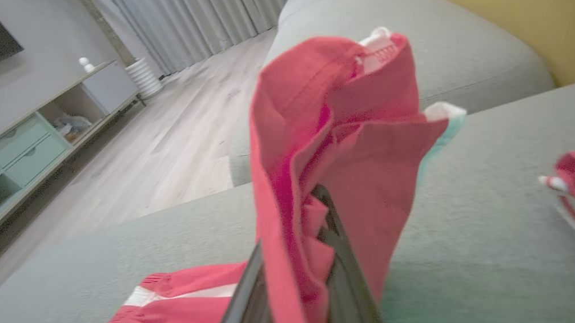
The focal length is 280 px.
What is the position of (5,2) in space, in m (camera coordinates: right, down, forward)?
(-2.201, -1.245, 2.208)

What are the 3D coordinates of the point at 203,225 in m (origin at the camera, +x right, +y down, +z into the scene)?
(-0.096, 0.073, 0.326)

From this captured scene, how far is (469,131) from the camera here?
26.6cm

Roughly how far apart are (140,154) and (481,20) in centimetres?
185.1

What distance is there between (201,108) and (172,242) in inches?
72.80

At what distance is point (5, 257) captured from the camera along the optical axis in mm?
1495

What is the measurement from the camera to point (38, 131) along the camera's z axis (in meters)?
1.882

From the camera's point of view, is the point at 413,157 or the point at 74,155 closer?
the point at 413,157

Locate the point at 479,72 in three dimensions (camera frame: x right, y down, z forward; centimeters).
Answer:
(27.9, -13.0, 39.6)

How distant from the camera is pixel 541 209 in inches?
6.72

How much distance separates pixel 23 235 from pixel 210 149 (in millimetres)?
1266

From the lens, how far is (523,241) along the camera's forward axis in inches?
6.31

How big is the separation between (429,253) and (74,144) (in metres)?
2.571

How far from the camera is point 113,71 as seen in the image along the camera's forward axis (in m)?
2.571

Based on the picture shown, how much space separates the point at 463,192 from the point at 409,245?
6.3cm

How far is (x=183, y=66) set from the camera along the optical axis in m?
3.662

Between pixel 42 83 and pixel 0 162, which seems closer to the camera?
pixel 0 162

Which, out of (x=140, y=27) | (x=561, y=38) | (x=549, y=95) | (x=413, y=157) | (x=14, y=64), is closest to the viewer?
(x=413, y=157)

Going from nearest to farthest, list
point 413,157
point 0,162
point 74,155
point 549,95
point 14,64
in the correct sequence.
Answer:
1. point 413,157
2. point 549,95
3. point 0,162
4. point 14,64
5. point 74,155

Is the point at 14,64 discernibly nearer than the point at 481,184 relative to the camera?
No

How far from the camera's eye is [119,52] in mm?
2909

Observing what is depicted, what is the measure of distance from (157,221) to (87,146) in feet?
9.162

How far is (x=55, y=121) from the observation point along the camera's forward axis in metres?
2.273
